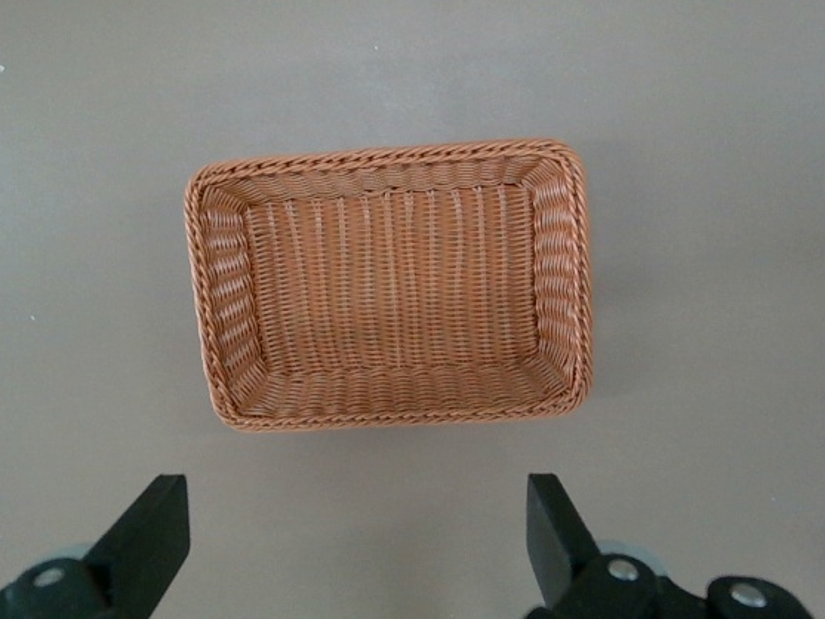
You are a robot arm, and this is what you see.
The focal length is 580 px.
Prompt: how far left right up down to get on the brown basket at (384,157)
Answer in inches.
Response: 0.0 right; 5.1 up

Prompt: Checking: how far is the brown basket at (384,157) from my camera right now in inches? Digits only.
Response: 19.2

